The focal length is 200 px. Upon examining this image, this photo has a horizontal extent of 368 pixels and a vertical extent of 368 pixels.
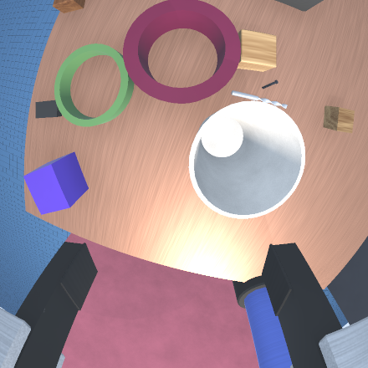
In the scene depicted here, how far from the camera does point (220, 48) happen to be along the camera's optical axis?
160 millimetres

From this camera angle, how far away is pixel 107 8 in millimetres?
157

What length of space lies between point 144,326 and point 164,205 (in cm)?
34.0

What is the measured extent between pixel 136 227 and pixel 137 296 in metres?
0.30

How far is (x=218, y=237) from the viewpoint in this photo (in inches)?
10.78

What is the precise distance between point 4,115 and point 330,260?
1927 millimetres

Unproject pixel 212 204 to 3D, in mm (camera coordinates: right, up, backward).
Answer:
(19, -13, -127)

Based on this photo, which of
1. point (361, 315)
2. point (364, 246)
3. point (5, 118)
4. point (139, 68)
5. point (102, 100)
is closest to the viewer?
point (139, 68)

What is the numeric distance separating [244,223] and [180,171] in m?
0.12

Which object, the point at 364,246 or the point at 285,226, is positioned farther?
the point at 364,246

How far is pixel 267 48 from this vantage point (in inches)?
5.74

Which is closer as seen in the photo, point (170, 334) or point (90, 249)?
point (170, 334)

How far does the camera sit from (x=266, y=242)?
27.9 centimetres

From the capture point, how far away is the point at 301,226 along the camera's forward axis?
0.27 m

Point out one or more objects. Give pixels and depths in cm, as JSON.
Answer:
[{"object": "block", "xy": [257, 50], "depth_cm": 14.8}, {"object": "cup", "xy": [246, 160], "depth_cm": 19.2}, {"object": "bolt", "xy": [270, 84], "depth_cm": 19.0}]

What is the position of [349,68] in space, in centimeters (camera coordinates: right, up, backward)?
(22.5, 16.2, -17.2)

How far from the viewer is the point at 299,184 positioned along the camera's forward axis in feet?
0.79

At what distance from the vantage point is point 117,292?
0.44 m
